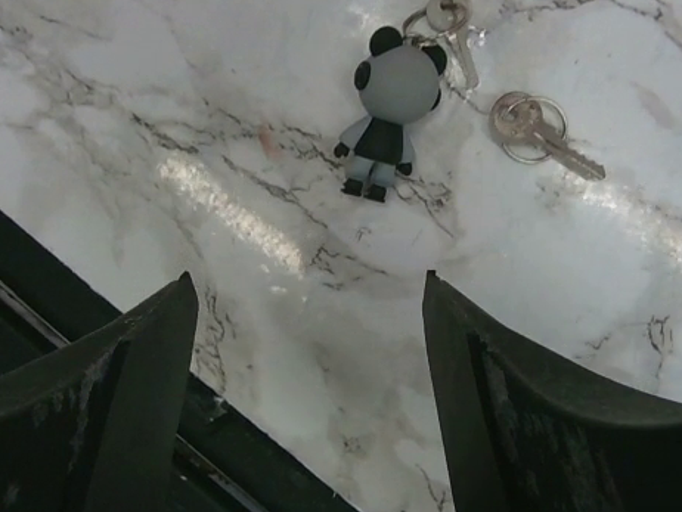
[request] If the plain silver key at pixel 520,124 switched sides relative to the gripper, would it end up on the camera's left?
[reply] yes
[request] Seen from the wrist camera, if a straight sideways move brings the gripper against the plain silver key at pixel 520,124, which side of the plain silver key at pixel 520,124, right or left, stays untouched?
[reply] right
